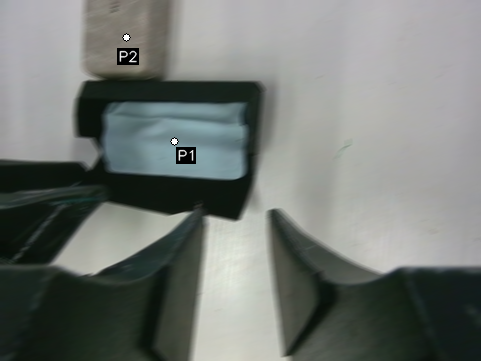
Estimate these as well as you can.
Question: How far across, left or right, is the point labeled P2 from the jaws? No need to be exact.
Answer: left: 0.09 m

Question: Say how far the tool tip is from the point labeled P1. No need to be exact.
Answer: roughly 0.13 m

